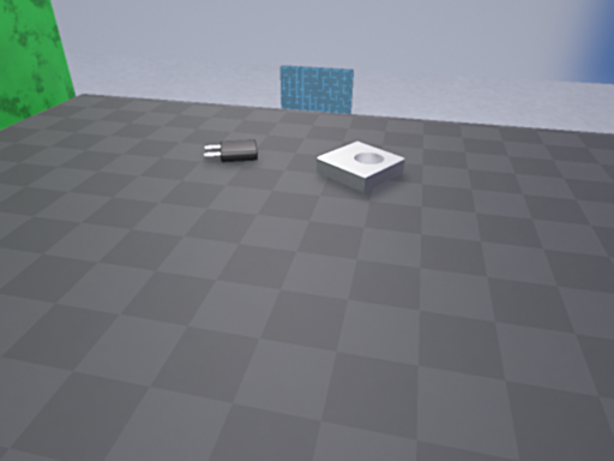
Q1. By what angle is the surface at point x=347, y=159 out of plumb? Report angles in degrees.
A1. 89°.

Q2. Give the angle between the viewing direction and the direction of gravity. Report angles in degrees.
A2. 58°.

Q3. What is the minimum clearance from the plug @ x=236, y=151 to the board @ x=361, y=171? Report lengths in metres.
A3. 0.073 metres.

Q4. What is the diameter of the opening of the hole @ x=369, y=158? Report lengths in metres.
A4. 0.034 metres.

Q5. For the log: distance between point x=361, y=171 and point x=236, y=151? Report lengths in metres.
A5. 0.149 metres.

